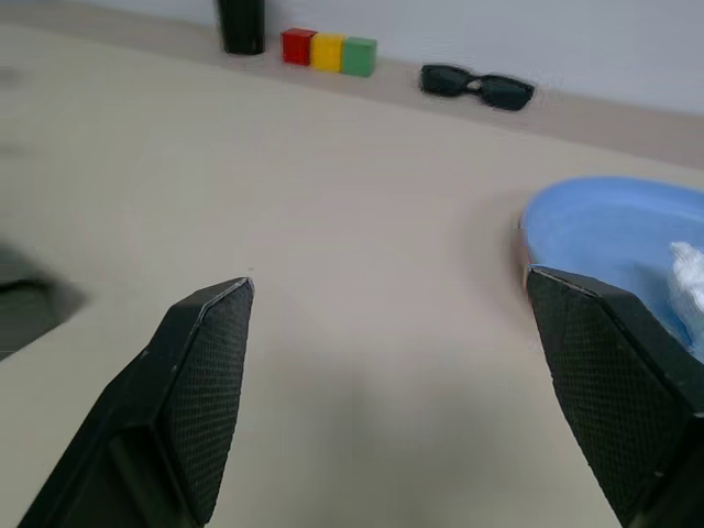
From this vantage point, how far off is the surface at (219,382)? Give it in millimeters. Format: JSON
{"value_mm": 77}

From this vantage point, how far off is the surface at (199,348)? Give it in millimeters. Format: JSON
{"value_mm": 70}

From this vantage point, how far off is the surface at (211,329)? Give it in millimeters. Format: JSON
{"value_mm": 76}

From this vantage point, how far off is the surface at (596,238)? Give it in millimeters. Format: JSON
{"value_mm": 281}

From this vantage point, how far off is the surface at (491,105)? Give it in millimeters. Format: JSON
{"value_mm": 537}

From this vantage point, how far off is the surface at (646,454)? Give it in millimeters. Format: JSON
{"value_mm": 63}

